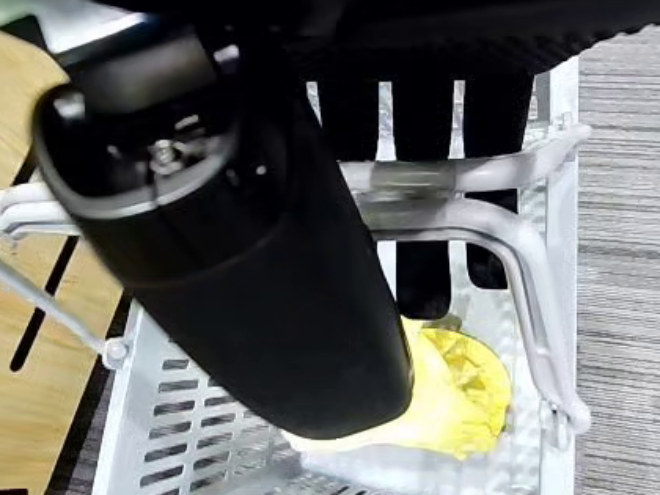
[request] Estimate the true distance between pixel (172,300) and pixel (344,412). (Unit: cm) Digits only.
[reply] 4.3
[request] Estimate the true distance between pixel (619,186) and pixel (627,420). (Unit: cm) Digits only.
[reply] 31.8
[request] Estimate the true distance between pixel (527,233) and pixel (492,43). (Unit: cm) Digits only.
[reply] 4.3
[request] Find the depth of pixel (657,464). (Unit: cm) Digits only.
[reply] 49.6
